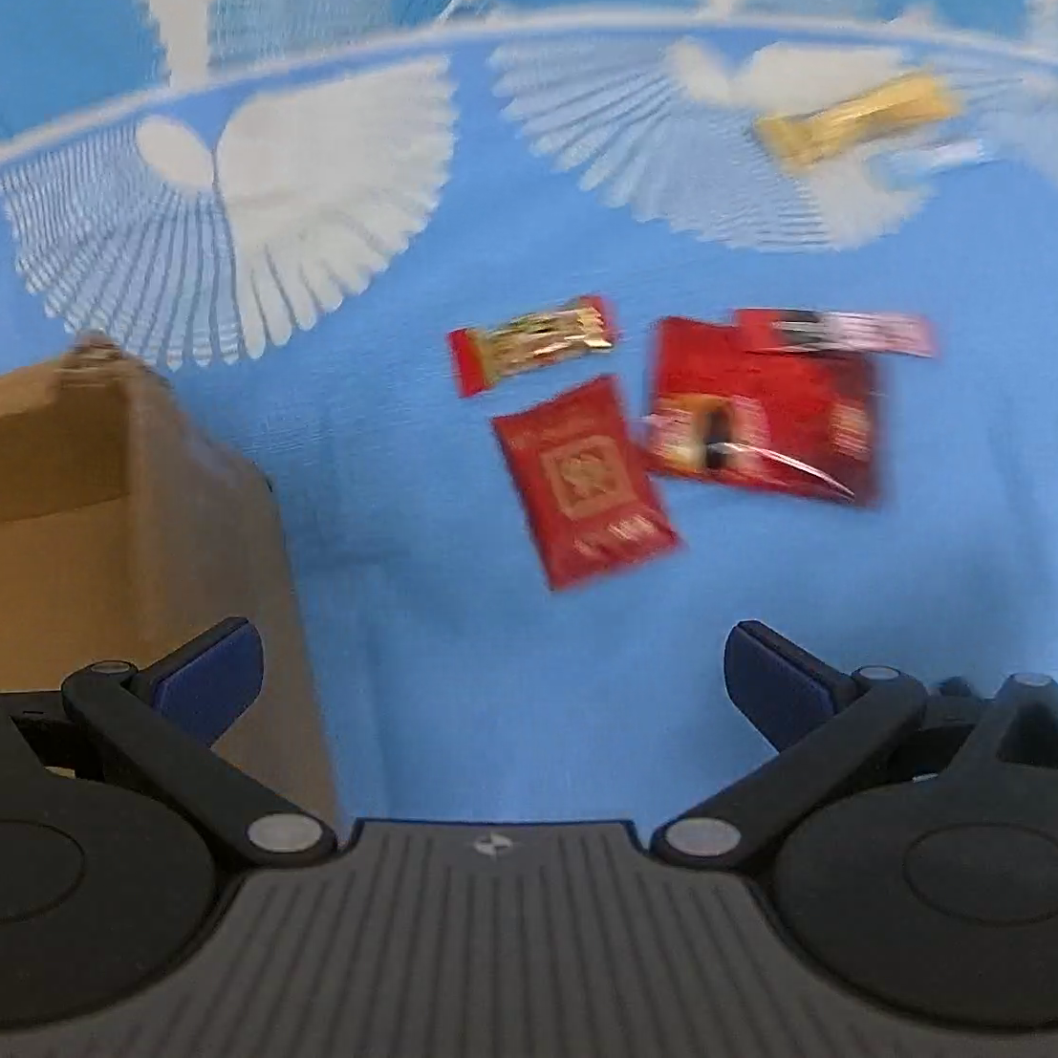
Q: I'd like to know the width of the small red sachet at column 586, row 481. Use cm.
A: Roughly 5.3 centimeters
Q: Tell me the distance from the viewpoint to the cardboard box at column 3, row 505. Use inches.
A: Roughly 9.7 inches
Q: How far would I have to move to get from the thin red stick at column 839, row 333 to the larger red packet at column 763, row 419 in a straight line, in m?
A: Roughly 0.063 meters
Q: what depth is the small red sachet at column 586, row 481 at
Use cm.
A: Roughly 28.8 centimeters
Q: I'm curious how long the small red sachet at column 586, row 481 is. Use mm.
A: Roughly 77 millimeters
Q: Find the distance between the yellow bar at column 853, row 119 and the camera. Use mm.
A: Roughly 311 millimeters
